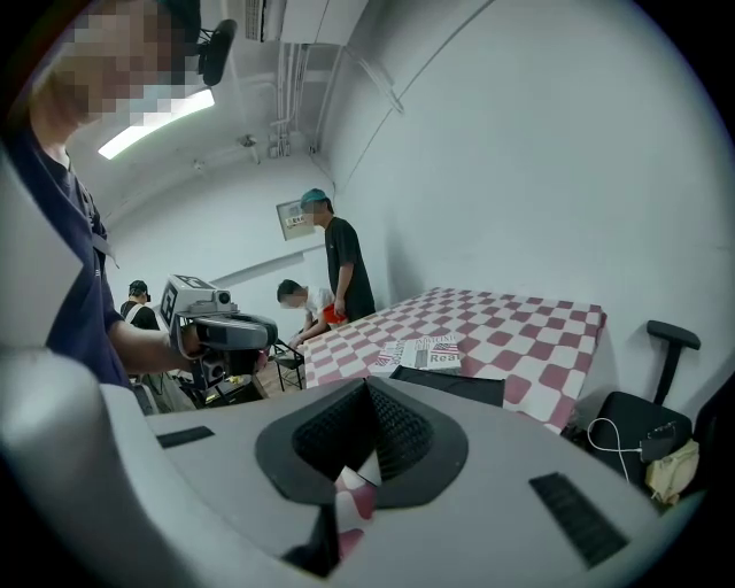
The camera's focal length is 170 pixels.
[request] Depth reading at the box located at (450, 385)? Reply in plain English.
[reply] Around 31.3 centimetres.
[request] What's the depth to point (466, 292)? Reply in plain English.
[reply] 97.0 centimetres.
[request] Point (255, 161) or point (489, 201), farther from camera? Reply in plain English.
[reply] Point (255, 161) is further.
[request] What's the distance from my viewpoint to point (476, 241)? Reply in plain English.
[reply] Looks like 83.8 centimetres.
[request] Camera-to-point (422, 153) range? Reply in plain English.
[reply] It's roughly 89.2 centimetres from the lens.
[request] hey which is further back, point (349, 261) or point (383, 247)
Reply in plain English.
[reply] Point (383, 247) lies farther out.
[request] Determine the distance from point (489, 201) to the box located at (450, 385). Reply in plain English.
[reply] Somewhere around 83.7 centimetres.
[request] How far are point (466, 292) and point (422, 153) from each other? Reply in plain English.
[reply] Best guess: 91.4 centimetres.
